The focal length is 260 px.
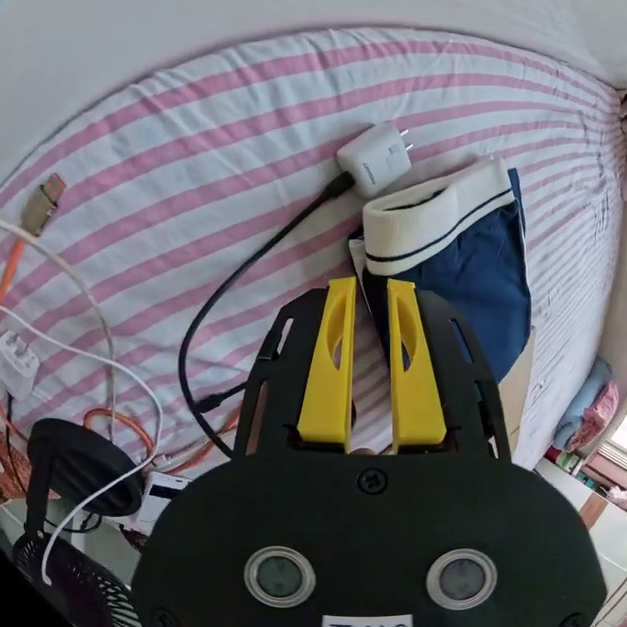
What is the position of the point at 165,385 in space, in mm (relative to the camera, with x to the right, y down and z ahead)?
(-169, 83, 267)

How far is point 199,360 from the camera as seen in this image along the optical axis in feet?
0.877

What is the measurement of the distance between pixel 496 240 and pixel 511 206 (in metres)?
0.056

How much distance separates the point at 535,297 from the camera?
455 millimetres

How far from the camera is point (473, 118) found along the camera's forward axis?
8.60 inches

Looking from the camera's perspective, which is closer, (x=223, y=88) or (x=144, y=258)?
(x=223, y=88)

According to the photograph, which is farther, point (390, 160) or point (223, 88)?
point (390, 160)

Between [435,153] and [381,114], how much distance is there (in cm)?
8.3

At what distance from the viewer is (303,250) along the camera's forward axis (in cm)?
24.8

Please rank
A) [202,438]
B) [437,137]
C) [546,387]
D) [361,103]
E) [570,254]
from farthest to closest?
[546,387] > [570,254] > [202,438] > [437,137] > [361,103]

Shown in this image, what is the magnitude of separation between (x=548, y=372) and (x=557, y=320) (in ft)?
0.956

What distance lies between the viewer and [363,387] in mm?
368

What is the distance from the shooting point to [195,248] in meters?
0.217

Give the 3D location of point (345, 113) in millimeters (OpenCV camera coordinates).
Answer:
(22, -183, 191)

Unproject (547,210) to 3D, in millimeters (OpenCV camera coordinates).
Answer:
(476, -204, 353)

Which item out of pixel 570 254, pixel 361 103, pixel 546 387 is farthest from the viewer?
pixel 546 387

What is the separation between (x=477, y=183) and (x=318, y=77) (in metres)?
0.210

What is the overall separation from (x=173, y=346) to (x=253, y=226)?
0.145 m

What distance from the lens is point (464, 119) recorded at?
0.217 meters

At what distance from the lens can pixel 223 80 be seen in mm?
153

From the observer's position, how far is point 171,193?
0.187m

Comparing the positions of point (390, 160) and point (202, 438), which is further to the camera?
point (202, 438)

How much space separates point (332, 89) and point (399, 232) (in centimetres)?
15.0
